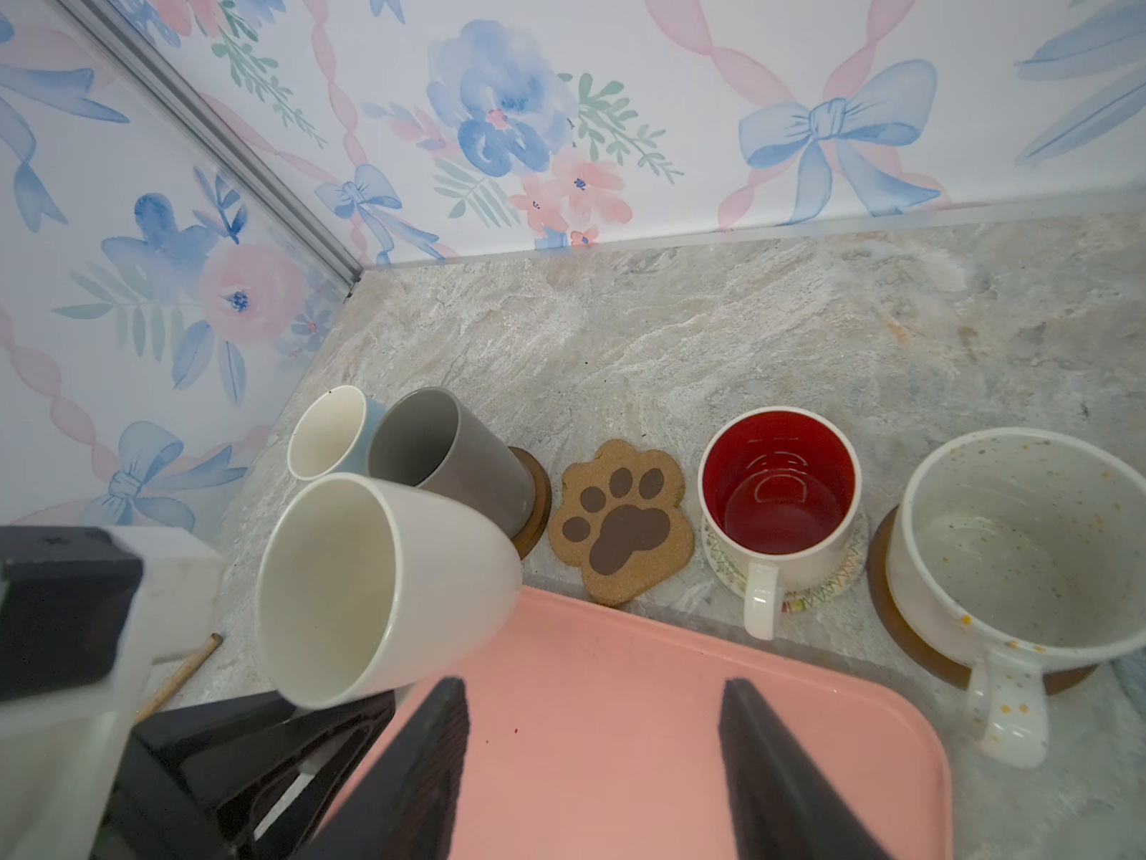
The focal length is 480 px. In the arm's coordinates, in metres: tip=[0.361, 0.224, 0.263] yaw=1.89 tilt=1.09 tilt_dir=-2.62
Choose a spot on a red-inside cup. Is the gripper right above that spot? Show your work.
Red-inside cup: at (779, 479)
Spot straight below the gripper: (741, 748)
Offset right in the picture ≈ 0.054 m
Offset up in the picture ≈ 0.141 m
Picture right, in the arm's axes = (cos(yaw), sin(yaw)) = (cos(1.89), sin(1.89)) = (-0.314, 0.949)
Picture up, in the arm's axes = (-sin(yaw), cos(yaw)) = (-0.949, -0.314)
Move = offset right * picture right + offset up * picture up = 0.054 * (-0.314, 0.949) + 0.141 * (-0.949, -0.314) = (-0.151, 0.007) m
New position = tip + move = (0.361, 0.224) + (-0.151, 0.007) = (0.210, 0.231) m
Length of the move = sqrt((-0.151)^2 + 0.007^2) = 0.151 m
Lined up (within 0.02 m)? 0.151 >= 0.02, so no
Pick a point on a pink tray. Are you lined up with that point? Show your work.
Pink tray: at (593, 775)
Spot straight below the gripper: (741, 748)
Offset right in the picture ≈ -0.095 m
Offset up in the picture ≈ -0.012 m
Picture right, in the arm's axes = (cos(yaw), sin(yaw)) = (cos(1.89), sin(1.89)) = (-0.314, 0.949)
Picture up, in the arm's axes = (-sin(yaw), cos(yaw)) = (-0.949, -0.314)
Move = offset right * picture right + offset up * picture up = -0.095 * (-0.314, 0.949) + (-0.012) * (-0.949, -0.314) = (0.041, -0.086) m
New position = tip + move = (0.361, 0.224) + (0.041, -0.086) = (0.402, 0.138) m
Length of the move = sqrt(0.041^2 + (-0.086)^2) = 0.095 m
Lined up (within 0.02 m)? 0.095 >= 0.02, so no
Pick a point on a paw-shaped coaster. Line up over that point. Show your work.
Paw-shaped coaster: at (622, 532)
Spot straight below the gripper: (741, 748)
Offset right in the picture ≈ -0.065 m
Offset up in the picture ≈ 0.133 m
Picture right, in the arm's axes = (cos(yaw), sin(yaw)) = (cos(1.89), sin(1.89)) = (-0.314, 0.949)
Picture up, in the arm's axes = (-sin(yaw), cos(yaw)) = (-0.949, -0.314)
Move = offset right * picture right + offset up * picture up = -0.065 * (-0.314, 0.949) + 0.133 * (-0.949, -0.314) = (-0.106, -0.103) m
New position = tip + move = (0.361, 0.224) + (-0.106, -0.103) = (0.255, 0.121) m
Length of the move = sqrt((-0.106)^2 + (-0.103)^2) = 0.148 m
Lined up before moving (within 0.02 m)? 0.148 >= 0.02, so no
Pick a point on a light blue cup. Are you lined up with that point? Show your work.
Light blue cup: at (330, 440)
Spot straight below the gripper: (741, 748)
Offset right in the picture ≈ -0.314 m
Offset up in the picture ≈ 0.228 m
Picture right, in the arm's axes = (cos(yaw), sin(yaw)) = (cos(1.89), sin(1.89)) = (-0.314, 0.949)
Picture up, in the arm's axes = (-sin(yaw), cos(yaw)) = (-0.949, -0.314)
Move = offset right * picture right + offset up * picture up = -0.314 * (-0.314, 0.949) + 0.228 * (-0.949, -0.314) = (-0.118, -0.370) m
New position = tip + move = (0.361, 0.224) + (-0.118, -0.370) = (0.243, -0.146) m
Length of the move = sqrt((-0.118)^2 + (-0.370)^2) = 0.388 m
Lined up (within 0.02 m)? 0.388 >= 0.02, so no
